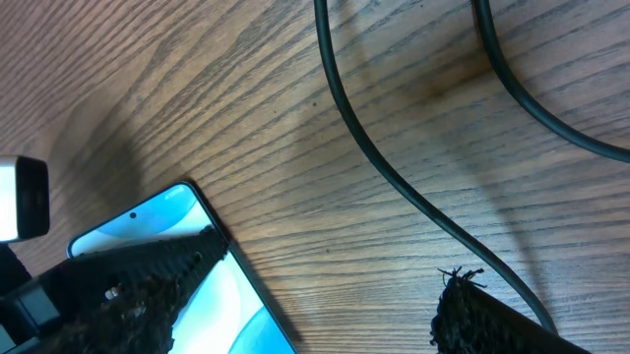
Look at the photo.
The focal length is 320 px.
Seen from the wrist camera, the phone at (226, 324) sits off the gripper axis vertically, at 0.12 meters down.
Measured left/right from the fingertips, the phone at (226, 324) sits 0.06 meters to the left.
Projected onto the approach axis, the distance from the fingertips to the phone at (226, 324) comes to 0.09 meters.
